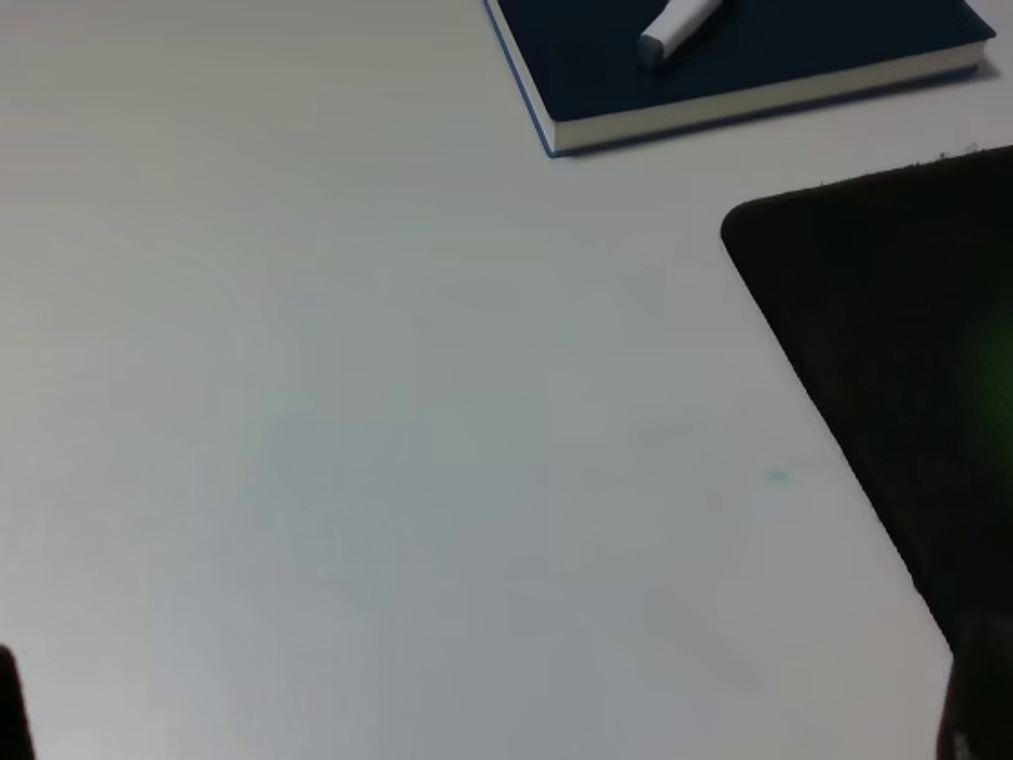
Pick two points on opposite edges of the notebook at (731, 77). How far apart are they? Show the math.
True size ≈ 20.3 cm
Endpoints: (517, 77), (945, 77)
Size in pixels = 945 - 517 = 428 px
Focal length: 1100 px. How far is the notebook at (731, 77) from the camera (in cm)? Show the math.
Distance = focal length × true size / size in pixels = 1100 × 20.3 / 428 = 52.2 cm
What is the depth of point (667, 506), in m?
0.406
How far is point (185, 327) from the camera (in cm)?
45.6
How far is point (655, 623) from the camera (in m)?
0.382
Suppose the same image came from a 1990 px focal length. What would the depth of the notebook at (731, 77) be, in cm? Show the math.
Distance = focal length × true size / size in pixels = 1990 × 20.3 / 428 = 94.4 cm
